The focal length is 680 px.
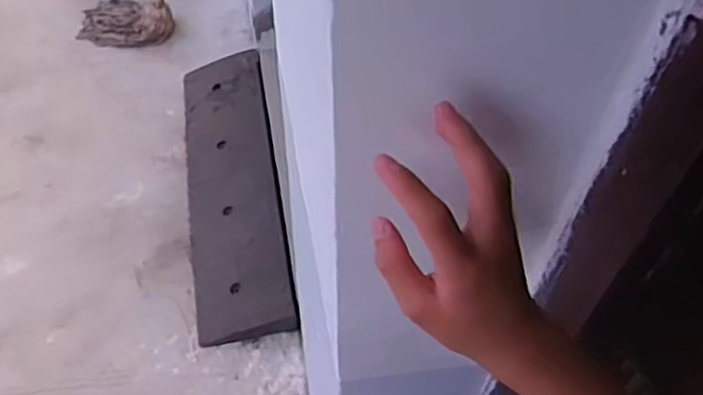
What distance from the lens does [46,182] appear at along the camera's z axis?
201.5cm

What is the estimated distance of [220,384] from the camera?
163.8cm

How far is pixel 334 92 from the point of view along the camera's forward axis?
0.658m

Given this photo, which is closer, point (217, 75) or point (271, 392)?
point (271, 392)

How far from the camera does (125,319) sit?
173.0cm

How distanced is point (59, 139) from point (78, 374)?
2.576 ft

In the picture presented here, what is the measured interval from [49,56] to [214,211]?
89.7 cm

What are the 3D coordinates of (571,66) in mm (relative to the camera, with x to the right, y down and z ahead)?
(142, -84, 439)

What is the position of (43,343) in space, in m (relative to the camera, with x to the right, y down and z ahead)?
(-0.774, 0.368, 1.707)

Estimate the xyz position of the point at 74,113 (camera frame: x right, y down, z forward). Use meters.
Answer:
(-0.881, -0.265, 2.159)

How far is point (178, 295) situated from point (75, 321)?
0.264 meters

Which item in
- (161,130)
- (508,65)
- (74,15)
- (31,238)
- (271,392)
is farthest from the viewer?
(74,15)

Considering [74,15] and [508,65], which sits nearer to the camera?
[508,65]

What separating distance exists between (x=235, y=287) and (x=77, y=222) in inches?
21.56

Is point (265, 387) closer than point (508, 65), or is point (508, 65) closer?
point (508, 65)

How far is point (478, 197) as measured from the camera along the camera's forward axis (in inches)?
13.84

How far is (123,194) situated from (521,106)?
5.644 feet

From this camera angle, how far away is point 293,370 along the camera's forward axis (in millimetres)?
1662

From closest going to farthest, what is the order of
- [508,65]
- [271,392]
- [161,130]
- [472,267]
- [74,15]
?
1. [472,267]
2. [508,65]
3. [271,392]
4. [161,130]
5. [74,15]

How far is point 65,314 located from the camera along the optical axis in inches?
69.13

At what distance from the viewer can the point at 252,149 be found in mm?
1990

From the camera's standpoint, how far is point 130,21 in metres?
2.319

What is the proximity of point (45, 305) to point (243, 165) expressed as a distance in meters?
0.644
